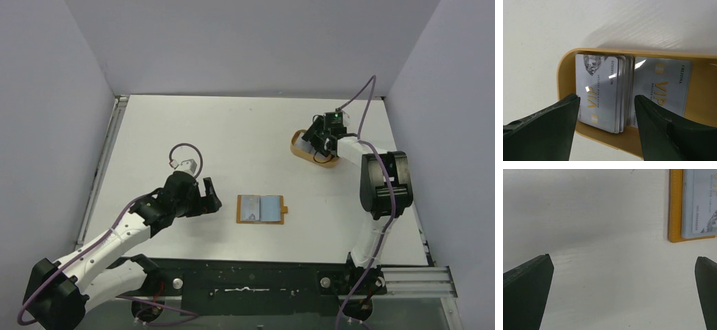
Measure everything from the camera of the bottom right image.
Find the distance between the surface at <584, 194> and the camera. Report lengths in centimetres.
22.0 cm
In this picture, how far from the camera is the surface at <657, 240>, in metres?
0.256 m
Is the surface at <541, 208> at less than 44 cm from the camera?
yep
